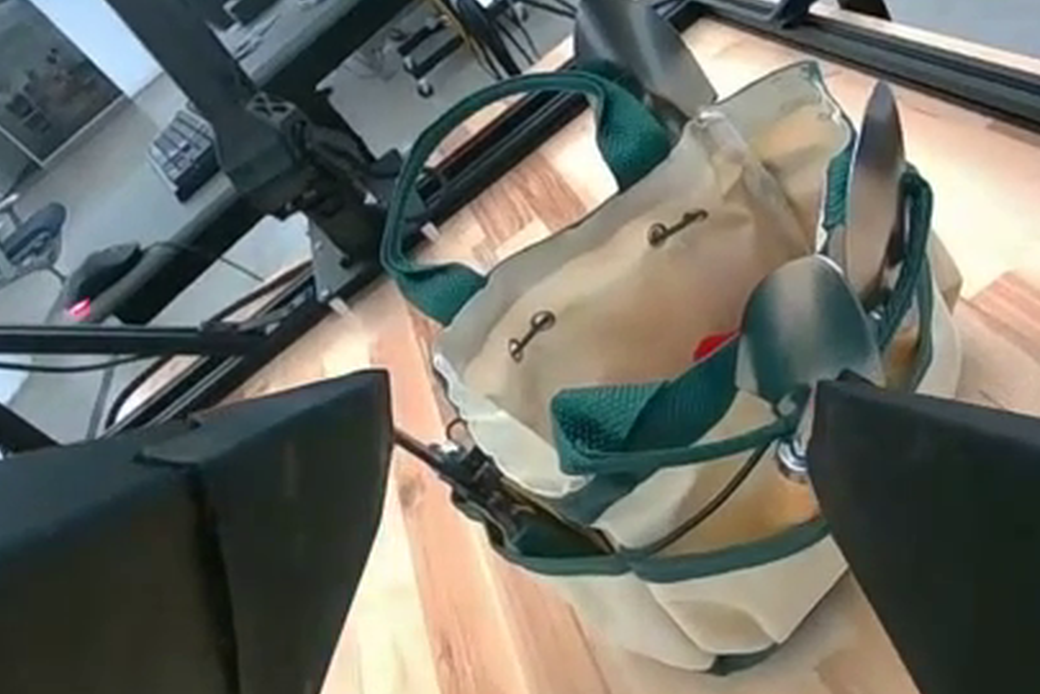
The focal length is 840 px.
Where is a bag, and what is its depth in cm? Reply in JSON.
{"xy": [586, 345], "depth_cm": 36.4}
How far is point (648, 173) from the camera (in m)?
0.335
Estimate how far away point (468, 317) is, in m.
0.336
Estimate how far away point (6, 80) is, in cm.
429.5
